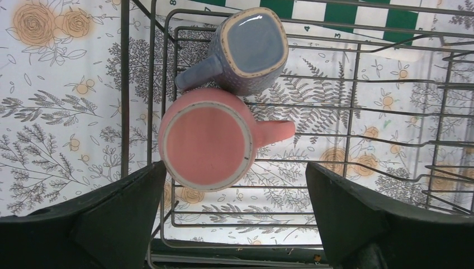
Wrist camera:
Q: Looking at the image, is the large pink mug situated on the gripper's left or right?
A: left
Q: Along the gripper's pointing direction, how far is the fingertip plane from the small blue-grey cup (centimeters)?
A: 5.6
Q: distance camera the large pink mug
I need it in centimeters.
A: 14.7
